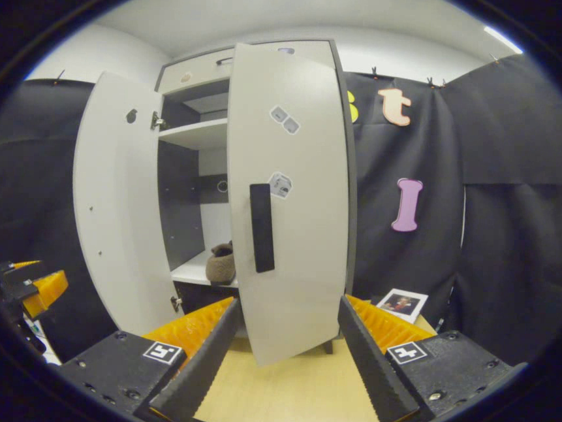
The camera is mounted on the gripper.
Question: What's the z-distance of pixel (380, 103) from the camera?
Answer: 35.6 inches.

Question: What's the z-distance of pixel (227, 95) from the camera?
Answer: 22.3 inches.

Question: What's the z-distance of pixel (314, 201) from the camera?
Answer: 15.7 inches.

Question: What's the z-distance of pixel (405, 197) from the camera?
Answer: 35.2 inches.

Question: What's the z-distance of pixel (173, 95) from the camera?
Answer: 18.5 inches.

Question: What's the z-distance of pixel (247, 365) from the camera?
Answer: 18.0 inches.

